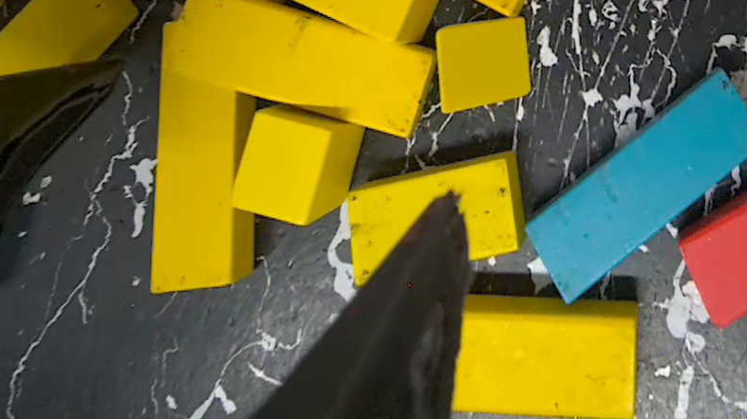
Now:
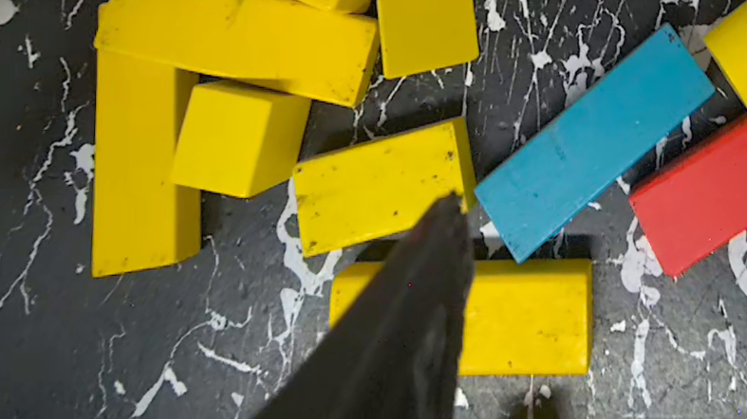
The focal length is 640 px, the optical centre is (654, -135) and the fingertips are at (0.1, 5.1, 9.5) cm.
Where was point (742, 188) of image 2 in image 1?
out of view
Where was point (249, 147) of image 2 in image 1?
[308, 175]
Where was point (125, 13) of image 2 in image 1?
[191, 35]
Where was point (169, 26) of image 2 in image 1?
[233, 49]
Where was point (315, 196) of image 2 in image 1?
[369, 225]
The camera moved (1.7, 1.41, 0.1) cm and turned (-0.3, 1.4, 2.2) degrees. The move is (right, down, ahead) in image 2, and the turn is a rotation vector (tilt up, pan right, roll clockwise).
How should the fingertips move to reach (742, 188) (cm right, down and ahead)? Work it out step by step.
Match in image 1: out of view, so can't triangulate
Depth ~ 22.8 cm
Right of the camera ~ 3.2 cm
Down from the camera ~ 10.7 cm
Offset = (right, down, depth) - fingertips = (3.2, 10.7, 22.8) - (0.1, 5.1, 9.5) = (3.1, 5.6, 13.3) cm
Would closing now pinch that exact spot? no
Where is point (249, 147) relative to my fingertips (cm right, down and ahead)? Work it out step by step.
Match in image 1: (308, 175)
Lens distortion: small
Corrected for the turn = (308, 175) rotated by (0.3, -1.4, -2.2) degrees = (301, 188)
Parallax in x = 301 - 249 = 52 px
Pixels from centre = 301 - 654 = -353 px
Depth = (focal length * move right - pixels from centre * move ahead) / parallax = (640 * 1.7 - (-353) * 0.1) / 52 = (1088 - (-35.3)) / 52 = 1123.3 / 52 = 21.6 cm
Right of the camera ~ -13.6 cm
Down from the camera ~ 8.9 cm
Offset = (right, down, depth) - fingertips = (-13.6, 8.9, 21.6) - (0.1, 5.1, 9.5) = (-13.7, 3.8, 12.1) cm
Would closing now pinch that exact spot? no
